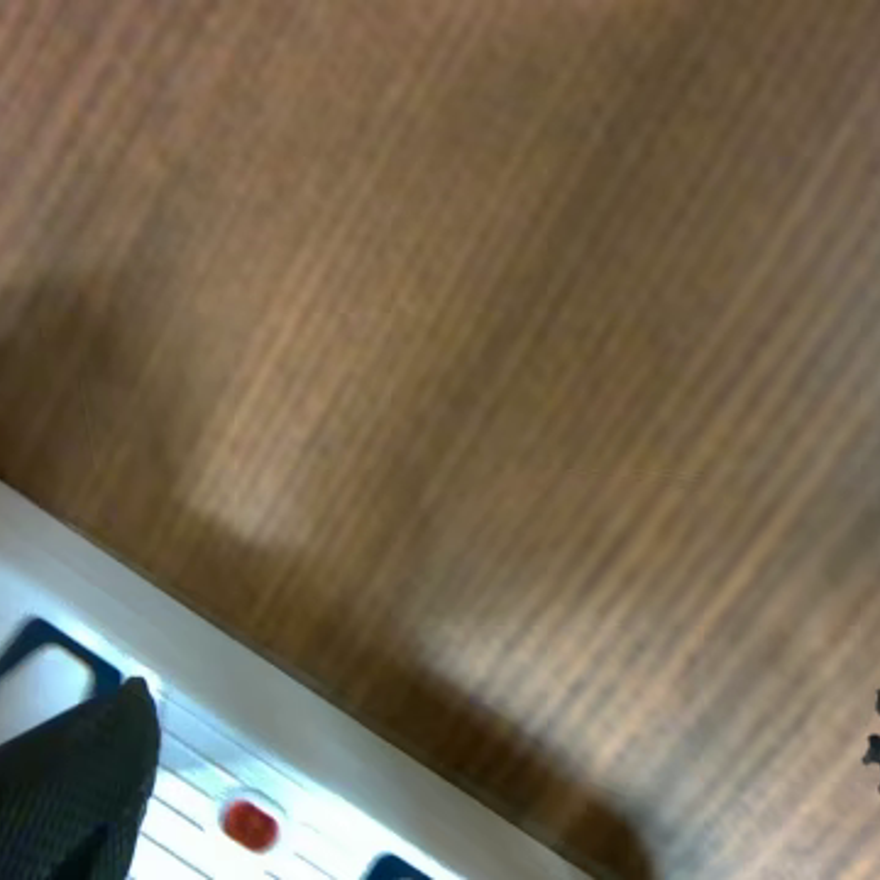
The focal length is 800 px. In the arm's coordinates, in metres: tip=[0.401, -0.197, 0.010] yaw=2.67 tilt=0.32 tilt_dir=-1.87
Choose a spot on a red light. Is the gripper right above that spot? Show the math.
Red light: pixel (245, 820)
Where the gripper would land: (547, 662)
Error right in the picture ≈ -0.037 m
Error up in the picture ≈ -0.014 m
Picture right, in the arm's axes = (cos(yaw), sin(yaw)) = (cos(2.67), sin(2.67)) = (-0.891, 0.454)
Picture up, in the arm's axes = (-sin(yaw), cos(yaw)) = (-0.454, -0.891)
Move = error right × picture right + error up × picture up = -0.037 × (-0.891, 0.454) + (-0.014) × (-0.454, -0.891) = (0.039, -0.004) m
New position = tip + move = (0.401, -0.197) + (0.039, -0.004) = (0.440, -0.201) m
Length of the move = √(0.039² + (-0.004)²) = 0.039 m
Lined up (within 0.02 m)? 0.039 ≥ 0.02, so no
